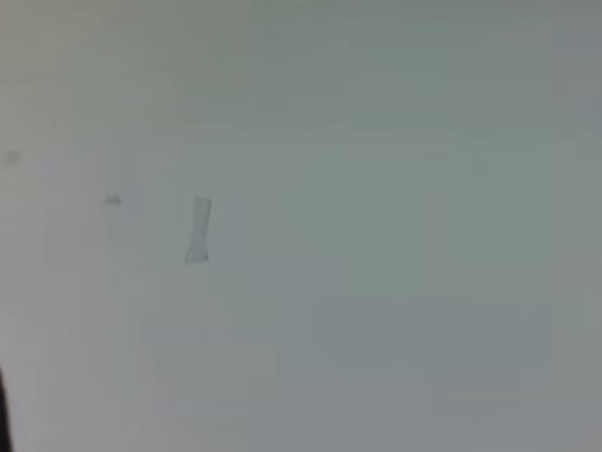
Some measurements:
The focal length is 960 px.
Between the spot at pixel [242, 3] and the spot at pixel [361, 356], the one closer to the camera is the spot at pixel [361, 356].
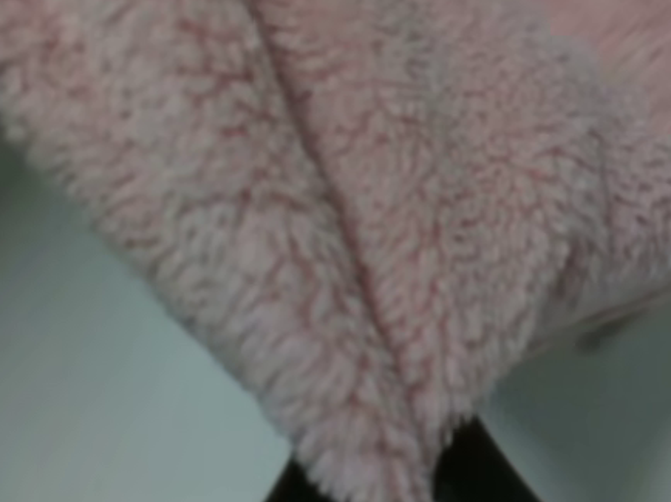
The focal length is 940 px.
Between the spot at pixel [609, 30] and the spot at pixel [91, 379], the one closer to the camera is the spot at pixel [609, 30].
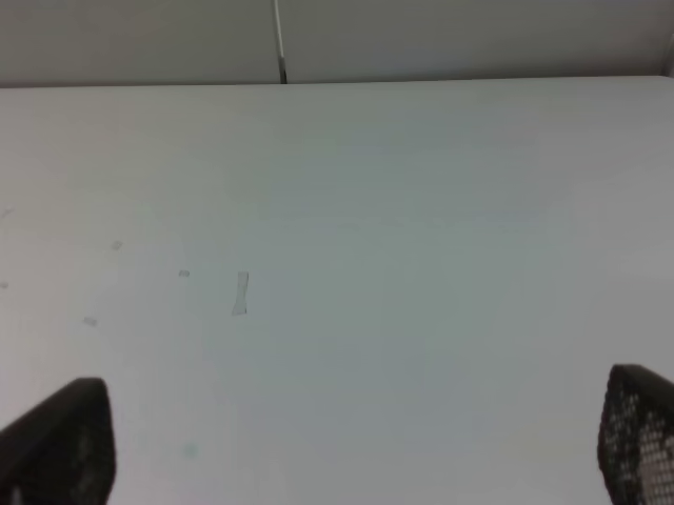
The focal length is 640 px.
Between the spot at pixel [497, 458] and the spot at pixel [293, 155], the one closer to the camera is the spot at pixel [497, 458].
